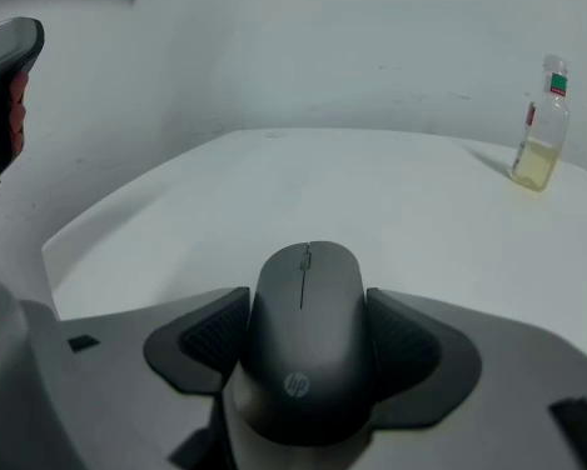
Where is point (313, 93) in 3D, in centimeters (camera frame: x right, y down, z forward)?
(6.0, -44.1, 48.4)

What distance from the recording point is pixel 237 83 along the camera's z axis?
514mm

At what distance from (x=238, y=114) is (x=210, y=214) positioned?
58.1 centimetres

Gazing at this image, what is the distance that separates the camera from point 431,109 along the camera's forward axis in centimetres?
41.0

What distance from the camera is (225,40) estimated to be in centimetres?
41.2

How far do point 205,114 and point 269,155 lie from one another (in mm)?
535

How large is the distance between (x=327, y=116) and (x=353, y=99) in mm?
102

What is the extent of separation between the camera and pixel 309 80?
0.460 meters

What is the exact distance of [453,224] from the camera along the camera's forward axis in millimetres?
152

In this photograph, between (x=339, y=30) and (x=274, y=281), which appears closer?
(x=274, y=281)

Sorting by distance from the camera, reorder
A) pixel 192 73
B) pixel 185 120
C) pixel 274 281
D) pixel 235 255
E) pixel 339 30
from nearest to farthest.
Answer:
1. pixel 274 281
2. pixel 235 255
3. pixel 339 30
4. pixel 192 73
5. pixel 185 120

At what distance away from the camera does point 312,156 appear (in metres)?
0.310

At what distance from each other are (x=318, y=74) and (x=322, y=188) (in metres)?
0.476

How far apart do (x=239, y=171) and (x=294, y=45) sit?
47.9 cm

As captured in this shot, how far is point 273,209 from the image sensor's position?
0.667 feet

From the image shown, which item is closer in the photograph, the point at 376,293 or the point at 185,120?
the point at 376,293

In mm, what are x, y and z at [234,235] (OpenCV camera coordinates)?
(-56, 1, 178)

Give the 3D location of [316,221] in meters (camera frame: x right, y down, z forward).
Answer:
(0.022, -0.012, 0.182)

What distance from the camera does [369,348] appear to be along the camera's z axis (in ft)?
0.269

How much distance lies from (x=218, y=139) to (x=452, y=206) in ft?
1.911

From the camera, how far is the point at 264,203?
0.702 feet

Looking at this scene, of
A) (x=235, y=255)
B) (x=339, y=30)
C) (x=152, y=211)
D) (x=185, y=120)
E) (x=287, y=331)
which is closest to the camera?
(x=287, y=331)

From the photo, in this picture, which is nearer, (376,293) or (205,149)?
(376,293)
